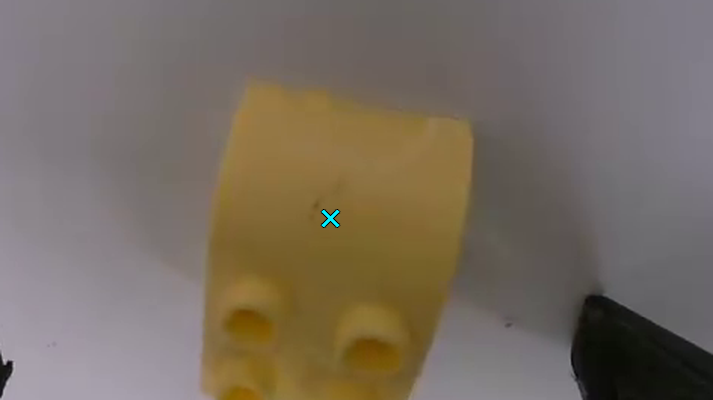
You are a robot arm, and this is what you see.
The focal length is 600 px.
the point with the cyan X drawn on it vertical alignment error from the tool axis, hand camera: up: 0.03m
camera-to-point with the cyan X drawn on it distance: 0.07m
